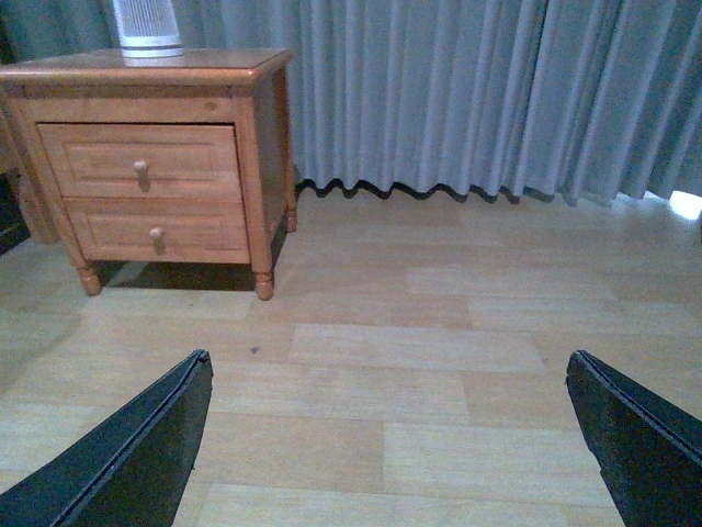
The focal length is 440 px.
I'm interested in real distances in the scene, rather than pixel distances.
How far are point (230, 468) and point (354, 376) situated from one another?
0.275 m

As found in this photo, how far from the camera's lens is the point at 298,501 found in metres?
0.615

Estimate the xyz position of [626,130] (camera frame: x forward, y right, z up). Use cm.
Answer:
(115.0, 73.2, 36.9)

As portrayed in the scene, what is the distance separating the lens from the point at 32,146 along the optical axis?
2.658 ft

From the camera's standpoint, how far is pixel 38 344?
0.886 m

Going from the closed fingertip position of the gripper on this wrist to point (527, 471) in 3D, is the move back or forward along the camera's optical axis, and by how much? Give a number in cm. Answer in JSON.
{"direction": "forward", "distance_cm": 55.2}

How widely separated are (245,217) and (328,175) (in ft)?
1.705

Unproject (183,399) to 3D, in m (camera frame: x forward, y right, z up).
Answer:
(0.085, -0.033, -0.026)

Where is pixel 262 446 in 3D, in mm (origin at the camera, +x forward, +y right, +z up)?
(691, -141, -282)

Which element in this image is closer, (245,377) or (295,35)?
(245,377)

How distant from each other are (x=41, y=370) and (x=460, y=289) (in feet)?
2.964

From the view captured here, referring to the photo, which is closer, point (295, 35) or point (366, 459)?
point (366, 459)

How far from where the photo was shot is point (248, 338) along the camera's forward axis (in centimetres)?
91.9

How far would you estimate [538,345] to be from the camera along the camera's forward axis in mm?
905

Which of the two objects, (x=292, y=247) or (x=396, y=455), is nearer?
(x=396, y=455)

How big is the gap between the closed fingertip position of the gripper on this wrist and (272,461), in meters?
0.641

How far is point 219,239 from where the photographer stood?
89.3 cm

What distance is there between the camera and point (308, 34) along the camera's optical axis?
110.6 centimetres

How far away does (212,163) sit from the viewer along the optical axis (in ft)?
2.687

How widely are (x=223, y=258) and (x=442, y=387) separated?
510 mm

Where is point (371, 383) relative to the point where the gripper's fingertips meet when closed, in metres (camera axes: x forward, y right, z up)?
(0.714, 0.029, -0.192)

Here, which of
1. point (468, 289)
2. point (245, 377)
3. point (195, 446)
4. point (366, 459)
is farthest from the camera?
point (468, 289)

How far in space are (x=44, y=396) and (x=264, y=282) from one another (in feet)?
1.469

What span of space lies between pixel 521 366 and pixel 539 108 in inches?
27.50

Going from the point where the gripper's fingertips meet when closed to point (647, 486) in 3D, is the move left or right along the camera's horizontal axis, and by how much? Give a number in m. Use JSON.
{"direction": "right", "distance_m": 0.045}

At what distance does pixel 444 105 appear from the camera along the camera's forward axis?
1179 mm

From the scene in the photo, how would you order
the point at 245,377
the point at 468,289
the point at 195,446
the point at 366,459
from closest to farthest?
the point at 195,446, the point at 366,459, the point at 245,377, the point at 468,289
